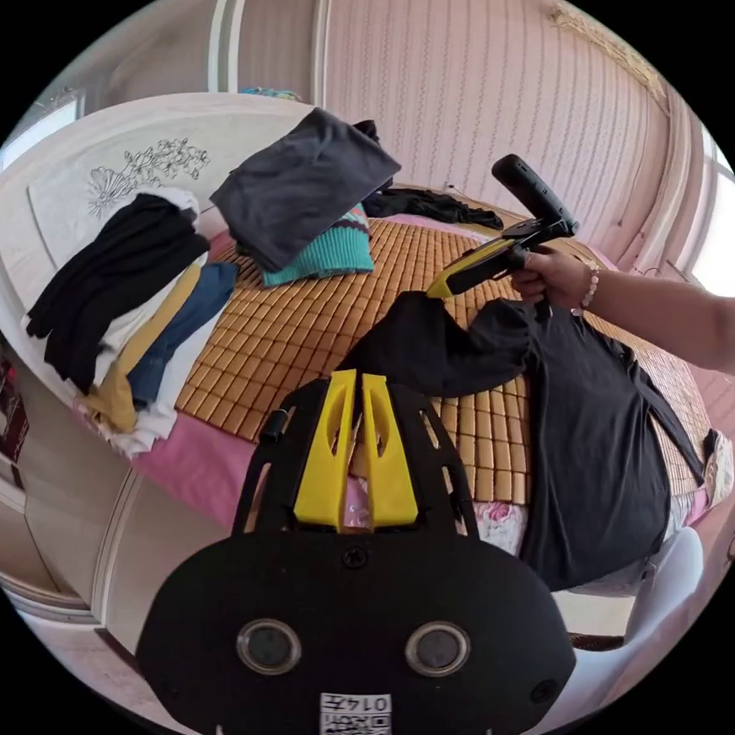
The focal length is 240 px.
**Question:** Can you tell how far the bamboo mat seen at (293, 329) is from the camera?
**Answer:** approximately 38.0 cm

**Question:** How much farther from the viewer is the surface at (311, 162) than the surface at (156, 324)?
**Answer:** approximately 9.0 cm

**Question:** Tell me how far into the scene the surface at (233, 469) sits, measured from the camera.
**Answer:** approximately 24.0 cm

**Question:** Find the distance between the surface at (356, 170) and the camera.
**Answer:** approximately 35.8 cm

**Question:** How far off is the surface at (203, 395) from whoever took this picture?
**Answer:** approximately 28.7 cm

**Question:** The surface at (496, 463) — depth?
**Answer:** approximately 25.7 cm

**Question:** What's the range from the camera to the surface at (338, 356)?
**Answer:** approximately 34.8 cm

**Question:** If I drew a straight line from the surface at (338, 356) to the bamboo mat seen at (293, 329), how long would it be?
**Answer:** approximately 9.7 cm

